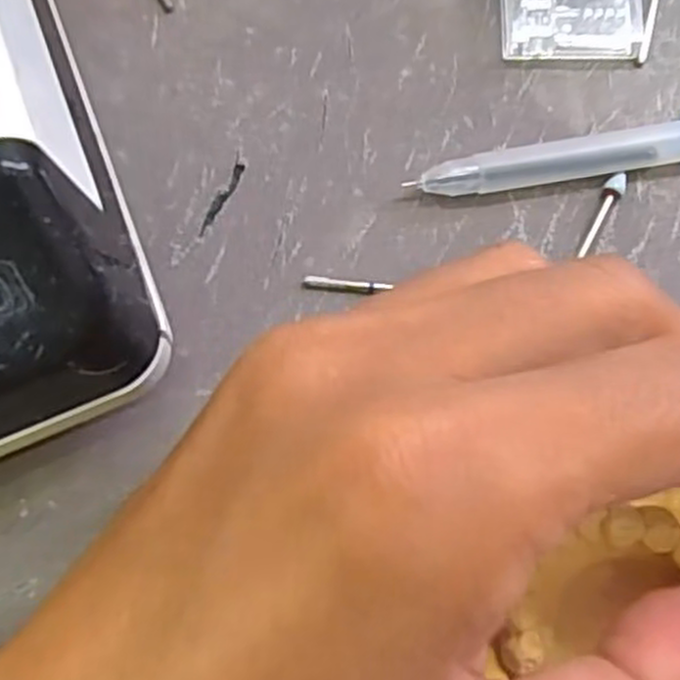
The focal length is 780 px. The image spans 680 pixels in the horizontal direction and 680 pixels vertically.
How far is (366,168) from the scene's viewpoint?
17.9 centimetres

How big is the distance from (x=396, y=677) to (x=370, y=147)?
12.3 cm

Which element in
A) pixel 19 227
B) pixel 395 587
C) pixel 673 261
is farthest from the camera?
pixel 673 261

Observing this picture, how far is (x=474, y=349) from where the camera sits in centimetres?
10.6

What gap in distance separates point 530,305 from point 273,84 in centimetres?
10.4

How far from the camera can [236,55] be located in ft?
0.617

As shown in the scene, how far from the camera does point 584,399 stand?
0.307ft

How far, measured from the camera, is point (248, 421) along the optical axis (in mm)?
101

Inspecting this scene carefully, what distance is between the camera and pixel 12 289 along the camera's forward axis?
0.113 meters

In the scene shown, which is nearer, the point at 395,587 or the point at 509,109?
the point at 395,587

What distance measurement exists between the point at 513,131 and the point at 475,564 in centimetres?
12.1

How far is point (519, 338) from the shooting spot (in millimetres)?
108

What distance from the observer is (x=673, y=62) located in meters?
0.183

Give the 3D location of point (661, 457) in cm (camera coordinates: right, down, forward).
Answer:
(4.0, 1.4, 9.5)

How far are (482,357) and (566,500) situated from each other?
2.3 cm

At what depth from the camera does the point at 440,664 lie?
9.0cm

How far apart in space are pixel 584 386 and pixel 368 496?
0.101ft

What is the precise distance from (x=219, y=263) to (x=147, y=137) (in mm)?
37

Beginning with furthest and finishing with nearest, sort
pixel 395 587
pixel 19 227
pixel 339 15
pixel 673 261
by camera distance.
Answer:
pixel 339 15 → pixel 673 261 → pixel 19 227 → pixel 395 587

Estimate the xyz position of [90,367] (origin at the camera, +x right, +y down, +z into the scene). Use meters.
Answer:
(-0.038, 0.004, 0.125)

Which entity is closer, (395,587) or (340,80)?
(395,587)

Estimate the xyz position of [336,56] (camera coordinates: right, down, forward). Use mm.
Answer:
(-1, -70, 187)
